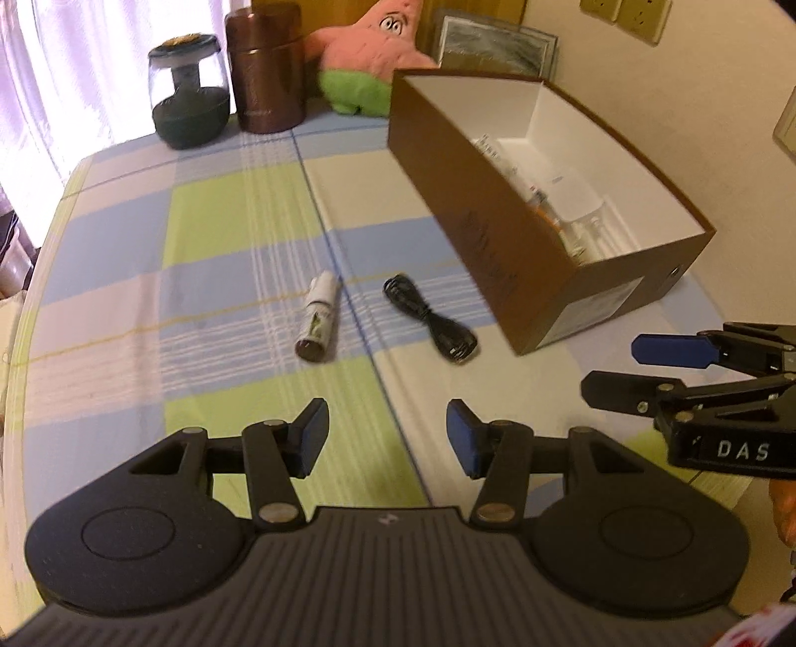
the depth move for the pink starfish plush to reach the small white bottle, relative to the camera, is closer
The move from the pink starfish plush at <371, 50> to the copper canister at <266, 67> in camera left/right, up/down and forward/back is 14.1 cm left, 3.4 cm down and 2.0 cm back.
The copper canister is the target; the vertical direction the small white bottle needs to travel in the image is up.
